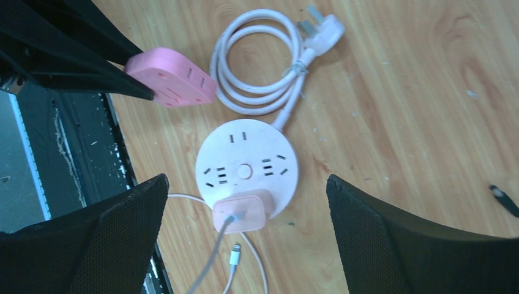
(1) Please indicate whether the pink charger block at (182, 86) is to the right or left of the gripper jaws in the image.
Solution: left
(2) Please state how far the pink charger block at (182, 86) has to travel left/right, up/down and forward/back, in directions relative to the camera, to get to the round white socket at (245, 159).
Solution: 42mm right, then 56mm down, then 62mm forward
